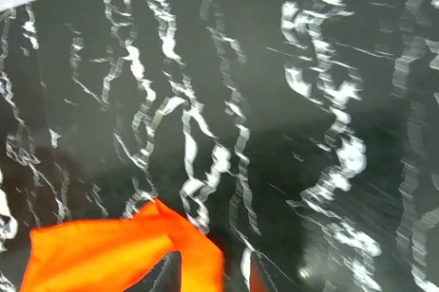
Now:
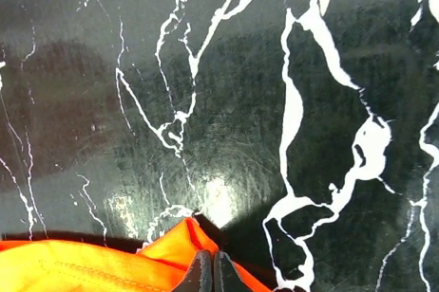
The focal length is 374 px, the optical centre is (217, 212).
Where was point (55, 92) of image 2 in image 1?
[84, 146]
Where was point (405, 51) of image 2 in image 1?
[227, 122]
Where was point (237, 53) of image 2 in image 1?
[167, 126]
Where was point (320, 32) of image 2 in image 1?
[198, 117]
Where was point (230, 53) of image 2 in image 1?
[165, 126]
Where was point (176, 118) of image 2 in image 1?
[142, 153]
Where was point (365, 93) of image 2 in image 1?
[216, 138]
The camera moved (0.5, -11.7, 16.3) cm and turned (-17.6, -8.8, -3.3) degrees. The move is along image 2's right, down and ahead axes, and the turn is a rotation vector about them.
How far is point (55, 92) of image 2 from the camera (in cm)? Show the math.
Same point in image 1: (84, 146)
Lens distortion: small
Without the rotation = (84, 146) rotated by (17.6, 8.8, 3.3) degrees = (143, 15)
Shift in x = 143 - 55 = 88 px
Pixels from centre = 143 - 217 = -74 px
Depth = (focal length * move right - pixels from centre * move ahead) / shift = (374 * 0.5 - (-74) * 16.3) / 88 = (187 - (-1206.2)) / 88 = 1393.2 / 88 = 15.8 cm
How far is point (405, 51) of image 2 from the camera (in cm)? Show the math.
Same point in image 1: (227, 122)
Lens distortion: small
Without the rotation = (227, 122) rotated by (17.6, 8.8, 3.3) degrees = (301, -15)
Shift in x = 301 - 405 = -104 px
Pixels from centre = 301 - 217 = 84 px
Depth = (focal length * move right - pixels from centre * move ahead) / shift = (374 * 0.5 - 84 * 16.3) / (-104) = (187 - 1369.2) / (-104) = -1182.2 / (-104) = 11.4 cm
